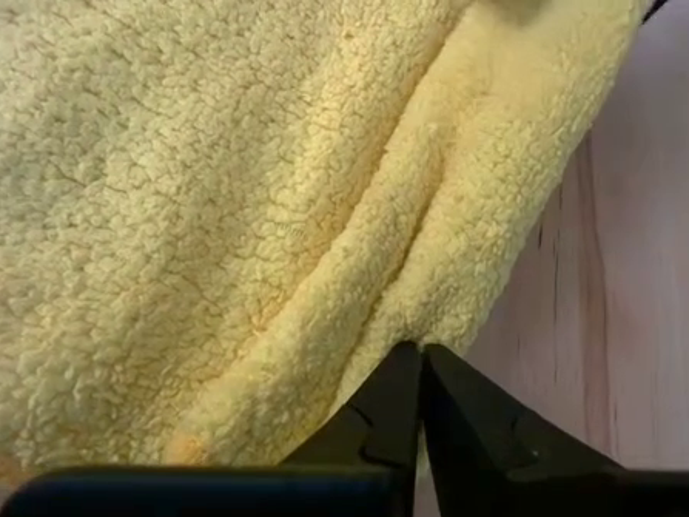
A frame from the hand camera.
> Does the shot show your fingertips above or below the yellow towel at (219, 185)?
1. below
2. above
1
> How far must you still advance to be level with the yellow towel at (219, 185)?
12 millimetres.
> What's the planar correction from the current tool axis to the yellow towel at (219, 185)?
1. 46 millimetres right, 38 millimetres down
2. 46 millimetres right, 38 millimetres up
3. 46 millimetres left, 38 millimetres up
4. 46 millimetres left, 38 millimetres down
3
